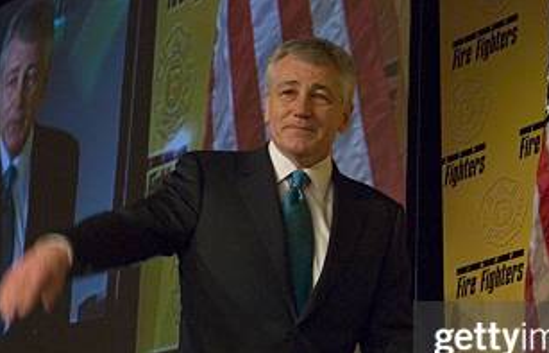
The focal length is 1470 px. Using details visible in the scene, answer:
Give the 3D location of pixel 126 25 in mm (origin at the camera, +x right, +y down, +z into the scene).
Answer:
(-527, -533, 5269)

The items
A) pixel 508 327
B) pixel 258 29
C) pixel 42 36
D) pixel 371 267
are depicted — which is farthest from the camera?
pixel 42 36

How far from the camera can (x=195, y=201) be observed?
2264 millimetres

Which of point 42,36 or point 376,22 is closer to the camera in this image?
point 376,22

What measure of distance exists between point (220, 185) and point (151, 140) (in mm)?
2688

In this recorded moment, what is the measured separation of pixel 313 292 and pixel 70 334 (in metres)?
3.01

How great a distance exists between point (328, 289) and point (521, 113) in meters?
1.91

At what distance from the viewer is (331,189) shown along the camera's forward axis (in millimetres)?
2332

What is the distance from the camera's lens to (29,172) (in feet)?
18.5

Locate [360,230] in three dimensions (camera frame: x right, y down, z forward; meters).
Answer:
(0.13, 0.08, 2.28)

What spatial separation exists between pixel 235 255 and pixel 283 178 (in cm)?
16

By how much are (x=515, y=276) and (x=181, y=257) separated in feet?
5.91

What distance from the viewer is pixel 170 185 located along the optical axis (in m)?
2.28

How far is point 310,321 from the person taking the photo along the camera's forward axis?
7.22ft

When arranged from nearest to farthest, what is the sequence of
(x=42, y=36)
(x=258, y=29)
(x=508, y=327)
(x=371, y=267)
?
1. (x=371, y=267)
2. (x=508, y=327)
3. (x=258, y=29)
4. (x=42, y=36)

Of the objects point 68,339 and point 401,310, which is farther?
point 68,339

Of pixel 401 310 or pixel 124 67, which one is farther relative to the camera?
pixel 124 67

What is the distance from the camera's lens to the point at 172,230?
2.22 metres

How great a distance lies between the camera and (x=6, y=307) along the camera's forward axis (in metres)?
1.93

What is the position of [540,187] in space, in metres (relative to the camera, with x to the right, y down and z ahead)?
(0.63, 0.03, 3.49)

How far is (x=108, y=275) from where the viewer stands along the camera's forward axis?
4.96 metres

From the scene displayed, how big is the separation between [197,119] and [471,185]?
3.38ft

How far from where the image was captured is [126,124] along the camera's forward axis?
5102 millimetres
